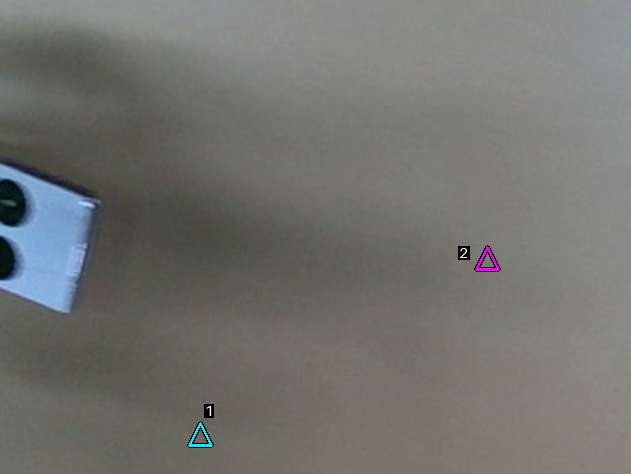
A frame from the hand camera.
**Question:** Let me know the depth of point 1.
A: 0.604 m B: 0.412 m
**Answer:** A

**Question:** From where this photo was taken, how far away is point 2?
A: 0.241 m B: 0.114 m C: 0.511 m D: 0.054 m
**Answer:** C

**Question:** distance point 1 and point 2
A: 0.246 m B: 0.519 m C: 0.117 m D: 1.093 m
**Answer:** A

